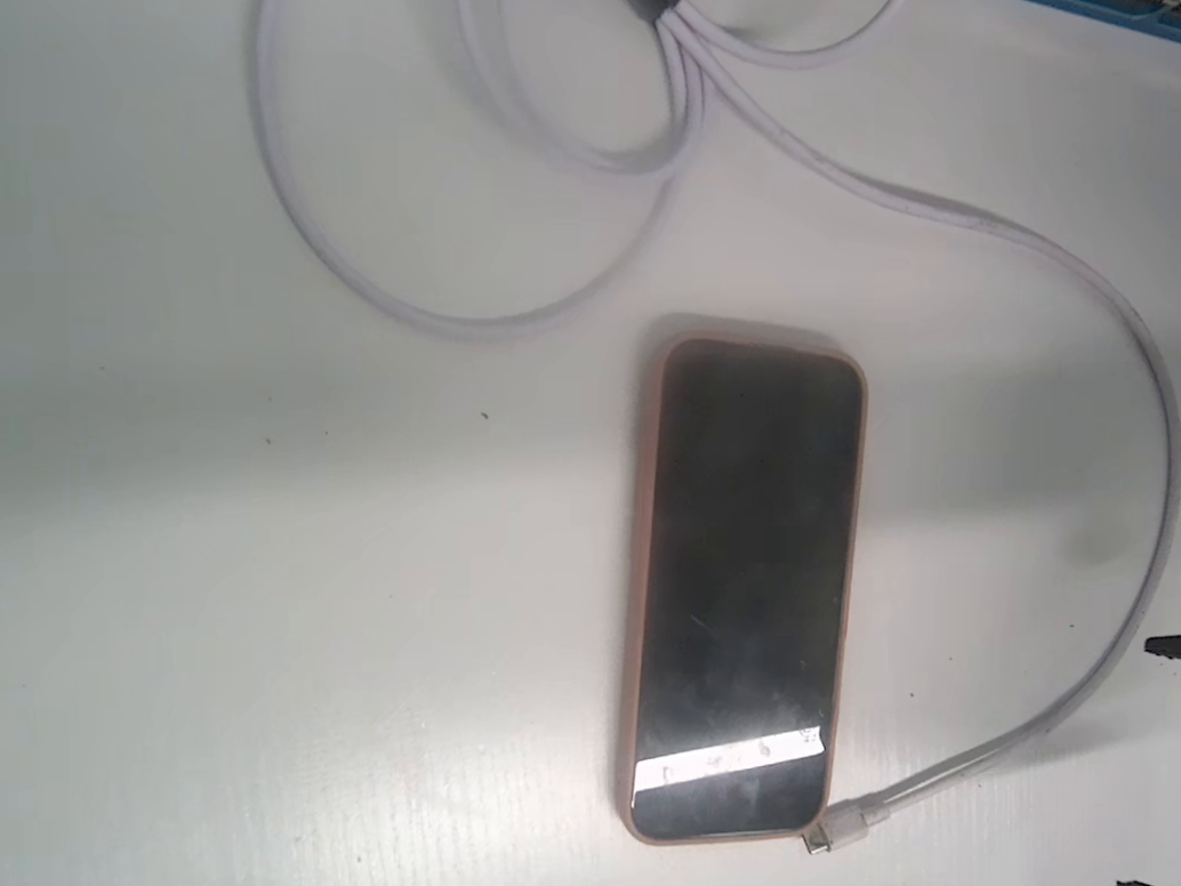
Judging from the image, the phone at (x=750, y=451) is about 6 inches long.
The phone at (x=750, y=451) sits 9 inches from the camera.
